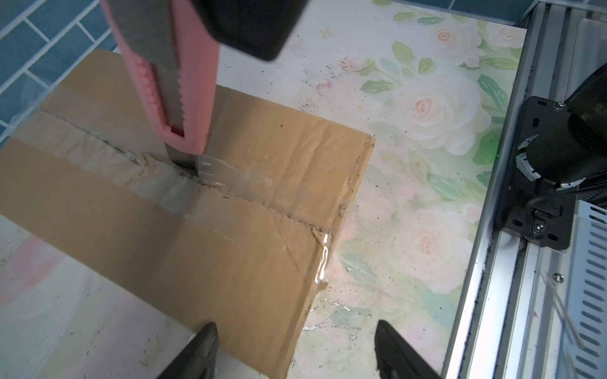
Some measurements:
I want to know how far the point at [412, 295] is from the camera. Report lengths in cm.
About 24.6 centimeters from the camera.
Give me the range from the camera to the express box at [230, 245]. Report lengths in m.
Maybe 0.114 meters.
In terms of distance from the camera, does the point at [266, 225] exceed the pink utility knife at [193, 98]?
Yes
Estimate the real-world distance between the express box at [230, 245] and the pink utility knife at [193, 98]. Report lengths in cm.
Around 6.9 centimeters.
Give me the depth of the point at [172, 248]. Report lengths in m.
Roughly 0.116 meters from the viewpoint.
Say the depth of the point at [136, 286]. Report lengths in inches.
Approximately 4.4 inches.
